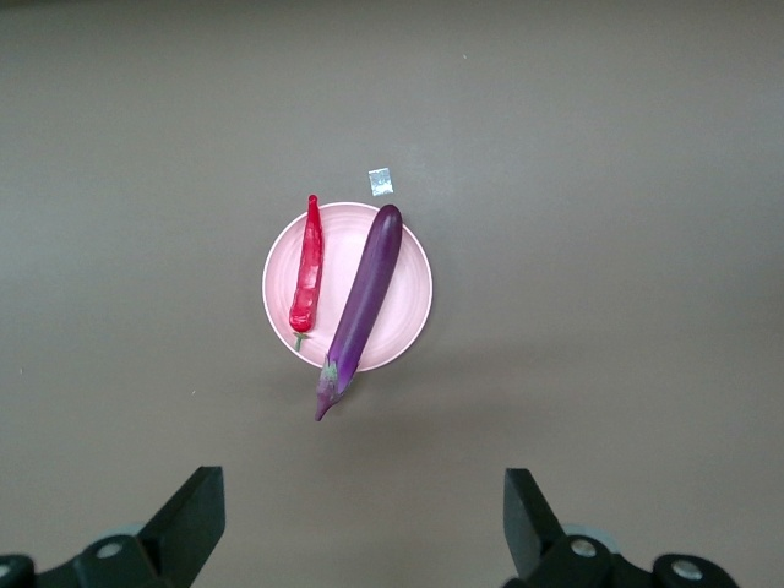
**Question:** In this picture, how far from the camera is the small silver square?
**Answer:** 56.3 centimetres

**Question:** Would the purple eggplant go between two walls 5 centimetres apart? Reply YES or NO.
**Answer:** YES

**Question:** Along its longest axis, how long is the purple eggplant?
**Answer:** 24.7 centimetres

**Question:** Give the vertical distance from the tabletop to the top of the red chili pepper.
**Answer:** 3.4 centimetres

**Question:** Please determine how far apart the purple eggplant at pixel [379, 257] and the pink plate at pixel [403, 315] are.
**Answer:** 7.8 centimetres

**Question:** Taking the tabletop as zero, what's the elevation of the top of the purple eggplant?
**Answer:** 4.3 centimetres

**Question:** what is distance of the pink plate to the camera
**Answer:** 56.1 centimetres

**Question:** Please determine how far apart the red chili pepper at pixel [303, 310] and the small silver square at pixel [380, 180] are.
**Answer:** 17.8 centimetres

